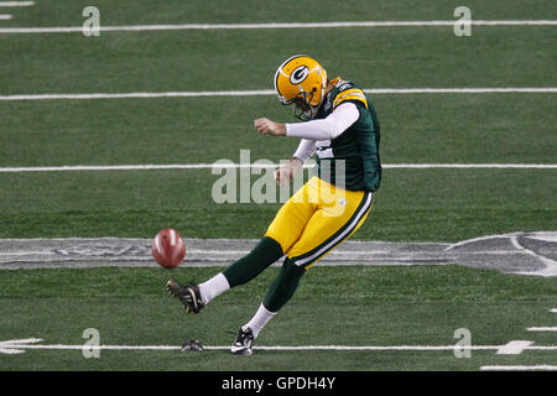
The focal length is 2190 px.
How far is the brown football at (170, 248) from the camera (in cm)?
1560.2
